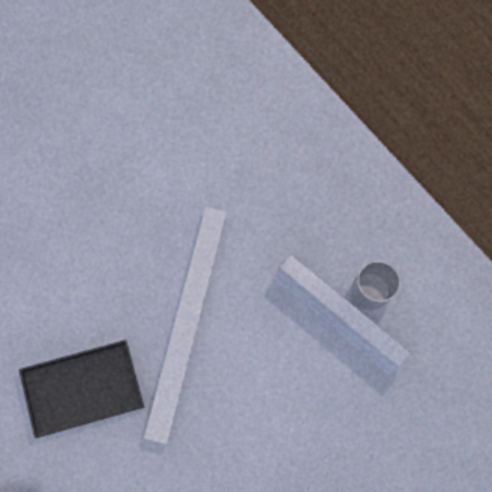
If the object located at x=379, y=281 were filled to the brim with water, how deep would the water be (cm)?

2.7 centimeters

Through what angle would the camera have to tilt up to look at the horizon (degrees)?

70 deg

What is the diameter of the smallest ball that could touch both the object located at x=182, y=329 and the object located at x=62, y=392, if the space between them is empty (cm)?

0.6 centimeters

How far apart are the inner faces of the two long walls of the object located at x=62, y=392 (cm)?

5.0 centimeters

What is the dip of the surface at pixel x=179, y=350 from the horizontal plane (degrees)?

0 deg

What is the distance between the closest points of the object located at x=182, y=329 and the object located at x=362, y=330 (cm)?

5.0 centimeters

